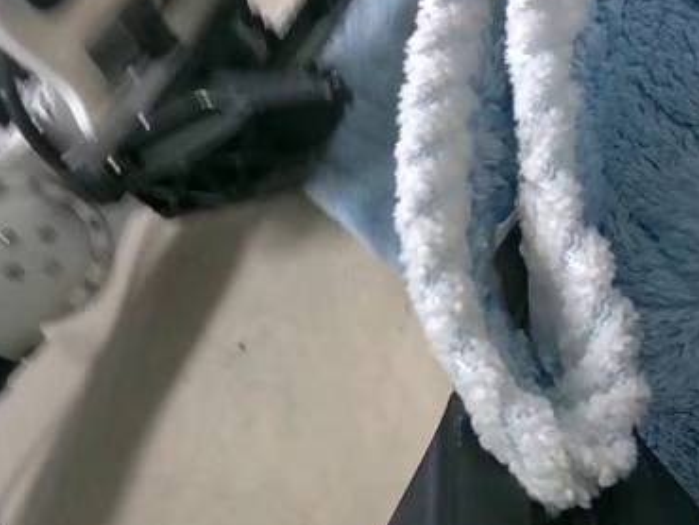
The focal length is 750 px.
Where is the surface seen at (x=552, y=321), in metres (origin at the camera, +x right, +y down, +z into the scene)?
(0.019, 0.006, 0.068)

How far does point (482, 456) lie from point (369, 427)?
5.51 inches

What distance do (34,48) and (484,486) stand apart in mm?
185

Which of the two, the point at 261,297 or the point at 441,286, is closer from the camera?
the point at 441,286

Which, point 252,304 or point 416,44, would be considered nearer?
point 416,44

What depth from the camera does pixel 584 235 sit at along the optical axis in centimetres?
6.8

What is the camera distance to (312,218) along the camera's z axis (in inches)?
10.21

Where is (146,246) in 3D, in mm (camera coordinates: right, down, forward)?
(-86, -6, 335)

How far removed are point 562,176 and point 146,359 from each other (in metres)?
0.249

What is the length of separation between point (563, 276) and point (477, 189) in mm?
12

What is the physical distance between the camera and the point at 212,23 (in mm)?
224

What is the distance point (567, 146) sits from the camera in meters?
0.070

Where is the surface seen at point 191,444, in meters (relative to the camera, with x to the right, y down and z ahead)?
(-0.052, 0.061, 0.253)

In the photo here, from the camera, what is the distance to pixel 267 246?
27.1 cm

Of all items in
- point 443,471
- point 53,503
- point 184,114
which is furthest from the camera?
point 53,503

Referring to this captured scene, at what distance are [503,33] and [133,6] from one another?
16.8 centimetres

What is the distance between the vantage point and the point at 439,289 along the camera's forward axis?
0.220ft

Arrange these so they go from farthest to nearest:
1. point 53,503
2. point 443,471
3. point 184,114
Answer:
point 53,503 > point 184,114 > point 443,471

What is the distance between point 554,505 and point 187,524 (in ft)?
0.647

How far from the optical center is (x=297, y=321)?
24.1 centimetres

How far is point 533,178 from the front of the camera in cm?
7.1

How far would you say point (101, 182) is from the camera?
23.6 centimetres

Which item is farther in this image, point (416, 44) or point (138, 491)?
point (138, 491)
